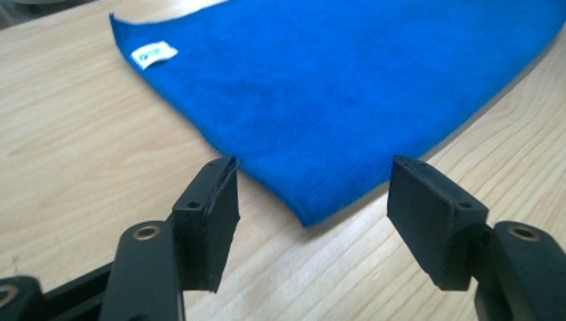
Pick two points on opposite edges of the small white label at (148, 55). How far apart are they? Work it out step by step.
Physical size: about 3.1 cm
Edge pixels: (136, 60), (169, 47)
Size in the image = sqrt((169 - 136)^2 + (60 - 47)^2) = 35 px
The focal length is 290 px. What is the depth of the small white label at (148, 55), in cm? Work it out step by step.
Distance from the camera = focal length * physical size / size in the image = 290 * 3.1 / 35 = 25.7 cm
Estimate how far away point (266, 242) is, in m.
0.15
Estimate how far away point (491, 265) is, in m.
0.06
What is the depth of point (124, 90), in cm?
22.9
